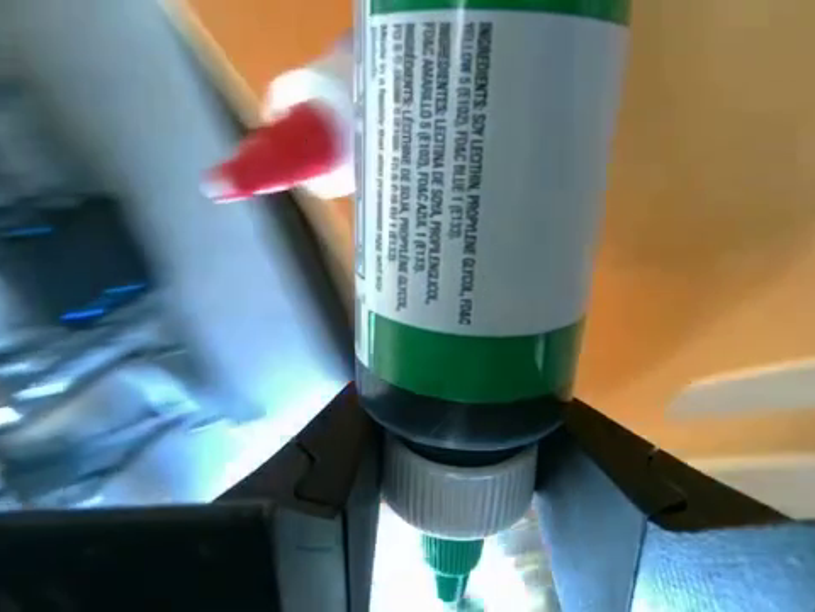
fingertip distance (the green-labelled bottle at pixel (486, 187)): 5.4 cm.
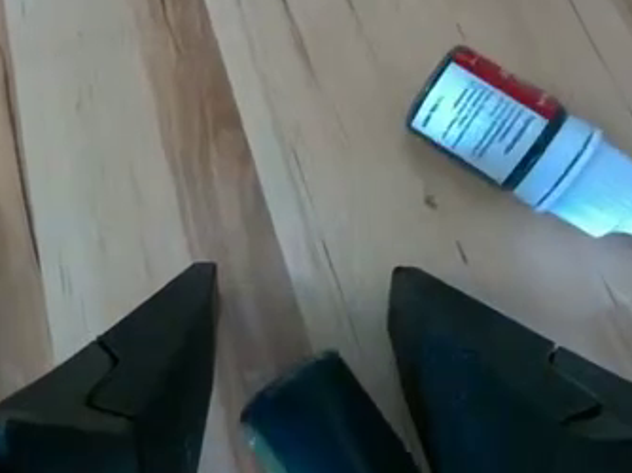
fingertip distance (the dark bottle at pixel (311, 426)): 2.7 cm.
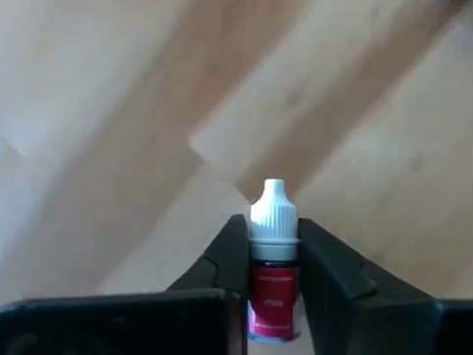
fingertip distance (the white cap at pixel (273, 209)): 2.0 cm.
